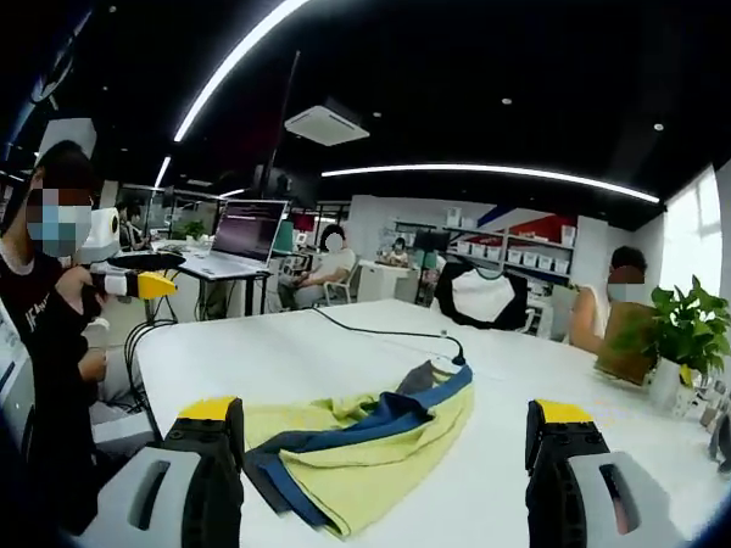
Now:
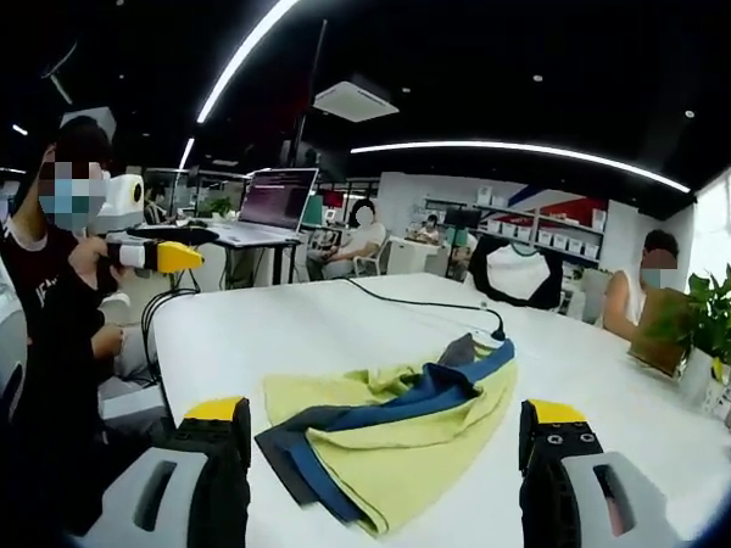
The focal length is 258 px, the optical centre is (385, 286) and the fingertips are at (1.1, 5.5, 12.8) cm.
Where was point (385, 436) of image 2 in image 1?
[347, 456]
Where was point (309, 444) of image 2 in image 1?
[282, 463]
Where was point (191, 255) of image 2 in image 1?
[168, 284]
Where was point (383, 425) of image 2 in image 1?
[345, 447]
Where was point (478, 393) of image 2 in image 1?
[432, 418]
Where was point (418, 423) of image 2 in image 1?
[376, 444]
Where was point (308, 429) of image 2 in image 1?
[281, 450]
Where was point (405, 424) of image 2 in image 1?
[364, 446]
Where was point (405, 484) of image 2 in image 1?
[364, 496]
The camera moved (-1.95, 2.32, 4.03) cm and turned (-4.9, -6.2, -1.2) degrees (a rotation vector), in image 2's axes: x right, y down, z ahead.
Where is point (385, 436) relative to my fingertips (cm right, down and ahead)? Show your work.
Same point in image 1: (347, 456)
Lens distortion: too large to triangulate
Depth ≈ 22.7 cm
Right of the camera ≈ 0.0 cm
Down from the camera ≈ 15.0 cm
Offset = (right, down, depth) - fingertips = (0.0, 15.0, 22.7) - (1.1, 5.5, 12.8) = (-1.1, 9.5, 9.9) cm
Between the fingers? no
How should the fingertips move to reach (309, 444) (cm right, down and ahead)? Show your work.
Same point in image 1: (282, 463)
Lens distortion: too large to triangulate
Depth ≈ 19.5 cm
Right of the camera ≈ -7.0 cm
Down from the camera ≈ 14.3 cm
Offset = (right, down, depth) - fingertips = (-7.0, 14.3, 19.5) - (1.1, 5.5, 12.8) = (-8.1, 8.8, 6.7) cm
Between the fingers? no
